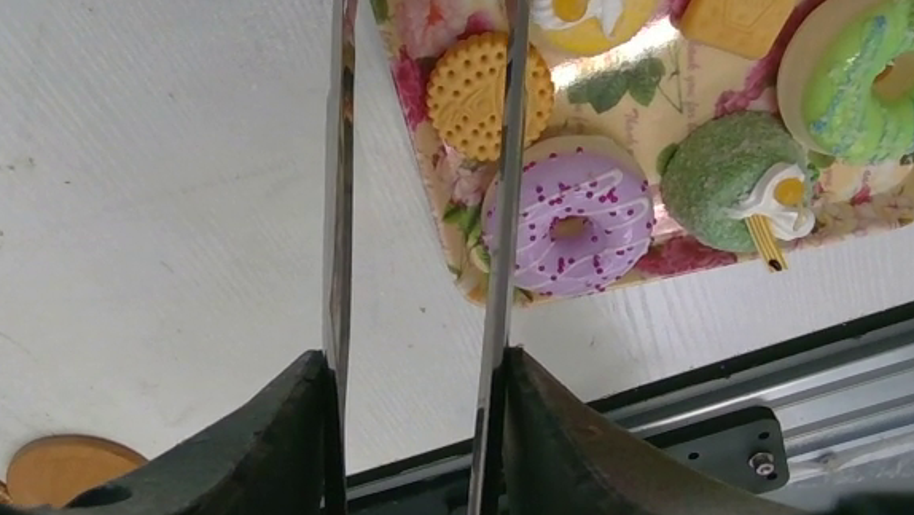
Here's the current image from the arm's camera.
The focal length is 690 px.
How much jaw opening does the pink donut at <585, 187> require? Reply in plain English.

It measures about 53 mm.

